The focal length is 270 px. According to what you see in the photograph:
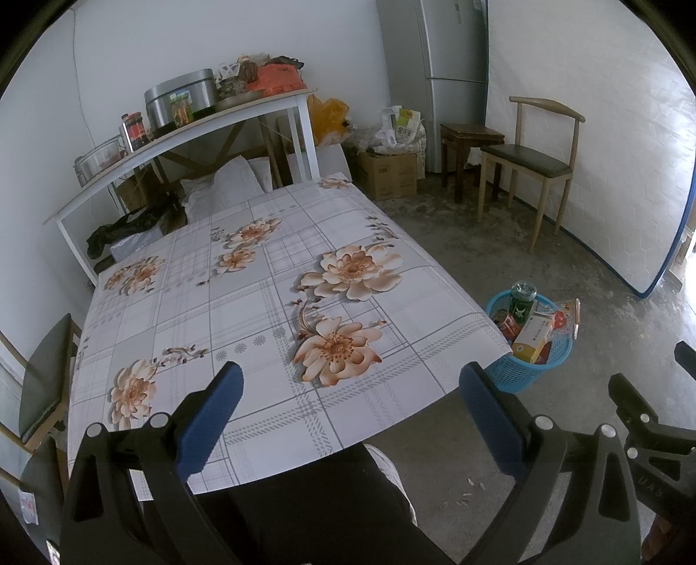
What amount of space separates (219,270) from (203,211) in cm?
93.6

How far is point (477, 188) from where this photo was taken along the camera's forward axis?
1.524 metres

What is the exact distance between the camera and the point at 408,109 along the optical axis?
4.910ft

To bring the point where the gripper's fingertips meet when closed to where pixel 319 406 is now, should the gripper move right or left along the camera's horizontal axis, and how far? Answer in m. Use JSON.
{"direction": "left", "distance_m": 0.025}

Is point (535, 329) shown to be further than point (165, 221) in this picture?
No

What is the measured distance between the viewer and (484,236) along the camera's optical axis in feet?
3.770

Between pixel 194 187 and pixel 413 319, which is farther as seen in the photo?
pixel 194 187

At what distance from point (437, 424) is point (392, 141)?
1.439m

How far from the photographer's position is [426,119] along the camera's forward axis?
1.480 metres

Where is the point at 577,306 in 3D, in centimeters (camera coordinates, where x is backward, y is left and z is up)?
(-47.8, -56.0, -3.2)

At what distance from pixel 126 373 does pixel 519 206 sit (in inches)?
72.42

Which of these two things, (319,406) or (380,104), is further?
(380,104)

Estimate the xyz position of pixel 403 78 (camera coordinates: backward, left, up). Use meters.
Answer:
(-1.457, -0.399, 1.562)

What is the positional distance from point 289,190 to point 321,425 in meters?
0.546

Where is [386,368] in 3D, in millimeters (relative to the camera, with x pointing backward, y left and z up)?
(-240, -36, -69)

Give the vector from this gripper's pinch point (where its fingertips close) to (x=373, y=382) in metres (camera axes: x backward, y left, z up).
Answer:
(-0.100, -0.023, -0.045)

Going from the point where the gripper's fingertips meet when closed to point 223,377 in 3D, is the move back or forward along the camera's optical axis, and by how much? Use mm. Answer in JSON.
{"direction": "back", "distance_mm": 39}

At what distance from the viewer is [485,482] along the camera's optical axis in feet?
1.525

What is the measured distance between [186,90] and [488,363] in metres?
1.035

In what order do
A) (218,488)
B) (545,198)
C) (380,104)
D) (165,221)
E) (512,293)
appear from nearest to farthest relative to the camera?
(218,488), (512,293), (545,198), (165,221), (380,104)

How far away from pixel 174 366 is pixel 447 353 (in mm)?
309

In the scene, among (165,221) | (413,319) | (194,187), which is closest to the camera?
(413,319)

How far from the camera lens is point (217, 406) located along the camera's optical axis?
0.082 m

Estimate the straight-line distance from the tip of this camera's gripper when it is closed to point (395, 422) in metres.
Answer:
0.111

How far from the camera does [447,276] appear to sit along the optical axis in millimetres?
339

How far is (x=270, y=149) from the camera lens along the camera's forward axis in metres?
1.342

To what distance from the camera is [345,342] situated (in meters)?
0.269
